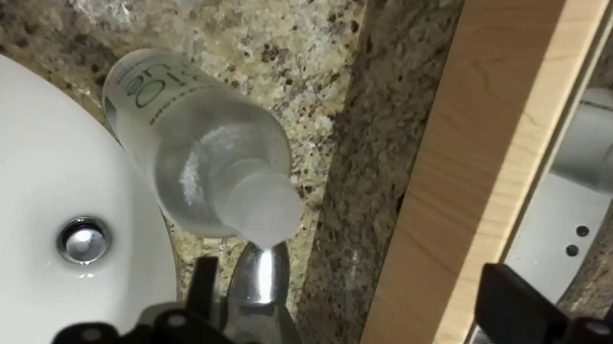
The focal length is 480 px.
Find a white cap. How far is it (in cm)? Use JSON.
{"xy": [260, 210], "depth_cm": 15.4}
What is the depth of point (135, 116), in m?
0.202
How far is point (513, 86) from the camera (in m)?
0.222
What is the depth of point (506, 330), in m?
0.142
